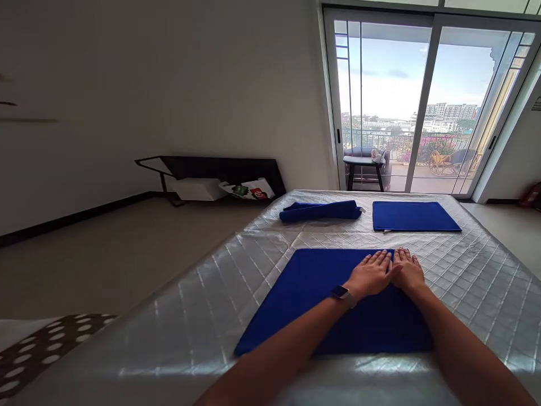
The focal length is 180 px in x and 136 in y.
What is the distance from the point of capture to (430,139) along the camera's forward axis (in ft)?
12.091

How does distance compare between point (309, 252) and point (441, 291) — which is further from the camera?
point (309, 252)

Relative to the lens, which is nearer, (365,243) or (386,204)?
(365,243)

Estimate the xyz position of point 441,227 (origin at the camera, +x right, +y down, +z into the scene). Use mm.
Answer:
(574, 127, 490)

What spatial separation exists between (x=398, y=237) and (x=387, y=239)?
4.2 cm

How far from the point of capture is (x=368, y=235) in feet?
1.873

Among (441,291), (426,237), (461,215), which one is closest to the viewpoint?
(441,291)

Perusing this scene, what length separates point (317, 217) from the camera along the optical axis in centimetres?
76.8

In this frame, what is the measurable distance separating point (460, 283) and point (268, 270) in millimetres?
506

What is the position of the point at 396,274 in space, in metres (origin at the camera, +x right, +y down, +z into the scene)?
(0.252, 0.223, 0.348)

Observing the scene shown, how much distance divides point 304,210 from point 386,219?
33.2 centimetres

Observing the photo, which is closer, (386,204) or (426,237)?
(426,237)

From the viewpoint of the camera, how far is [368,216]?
27.17 inches

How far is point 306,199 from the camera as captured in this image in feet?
3.240

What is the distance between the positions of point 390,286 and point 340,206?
1.442 feet

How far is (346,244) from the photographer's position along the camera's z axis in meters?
0.564

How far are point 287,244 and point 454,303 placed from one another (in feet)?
1.690

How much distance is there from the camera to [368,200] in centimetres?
81.3

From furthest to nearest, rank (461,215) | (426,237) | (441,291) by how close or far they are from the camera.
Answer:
(461,215), (426,237), (441,291)

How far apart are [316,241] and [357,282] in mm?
270

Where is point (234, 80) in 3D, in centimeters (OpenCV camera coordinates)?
(-29.3, -151.4, 217.5)

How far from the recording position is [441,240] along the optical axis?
0.435 metres

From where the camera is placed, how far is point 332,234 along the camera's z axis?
635 millimetres
